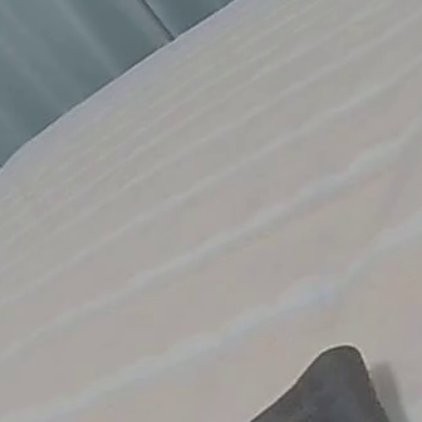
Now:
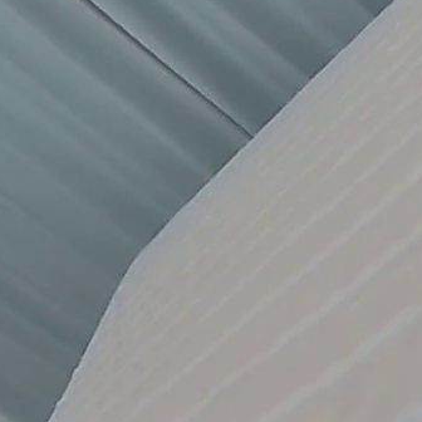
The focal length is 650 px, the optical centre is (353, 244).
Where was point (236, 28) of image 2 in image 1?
out of view
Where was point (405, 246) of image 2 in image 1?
[328, 187]
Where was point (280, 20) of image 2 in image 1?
out of view
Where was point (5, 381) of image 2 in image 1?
out of view
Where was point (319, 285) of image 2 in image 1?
[201, 218]
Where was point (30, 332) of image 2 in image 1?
out of view
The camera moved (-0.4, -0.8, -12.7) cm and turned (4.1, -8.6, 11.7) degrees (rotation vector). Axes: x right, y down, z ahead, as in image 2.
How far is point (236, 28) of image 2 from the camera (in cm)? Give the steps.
In image 1: out of view, so can't triangulate
Estimated depth: about 145.2 cm
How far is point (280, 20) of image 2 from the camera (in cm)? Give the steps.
In image 1: out of view, so can't triangulate
Estimated depth: about 143.6 cm
